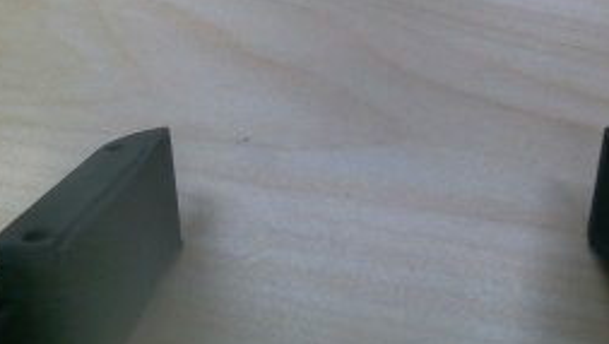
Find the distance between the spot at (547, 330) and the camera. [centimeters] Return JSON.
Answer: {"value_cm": 9}
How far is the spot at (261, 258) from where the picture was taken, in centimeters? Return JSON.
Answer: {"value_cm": 10}
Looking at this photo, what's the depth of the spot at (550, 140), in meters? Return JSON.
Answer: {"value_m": 0.11}
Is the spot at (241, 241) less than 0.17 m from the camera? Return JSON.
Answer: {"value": true}
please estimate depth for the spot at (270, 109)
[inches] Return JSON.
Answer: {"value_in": 5}
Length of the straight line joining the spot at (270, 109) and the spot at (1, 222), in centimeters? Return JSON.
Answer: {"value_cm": 6}
